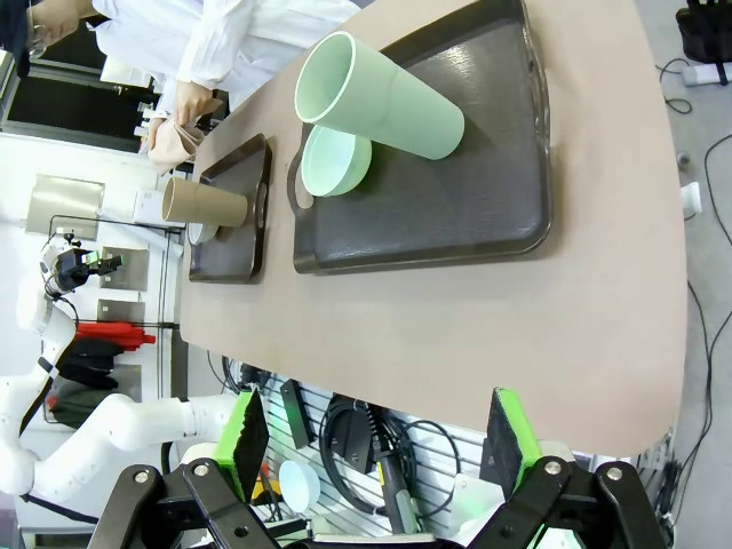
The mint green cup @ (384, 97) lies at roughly 0.325 meters from the camera.
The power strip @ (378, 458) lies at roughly 0.615 meters from the camera.
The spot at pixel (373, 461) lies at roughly 0.687 meters from the camera.
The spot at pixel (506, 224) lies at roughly 0.367 meters from the camera.
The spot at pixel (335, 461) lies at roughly 0.760 meters from the camera.
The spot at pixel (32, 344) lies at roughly 3.031 meters from the camera.
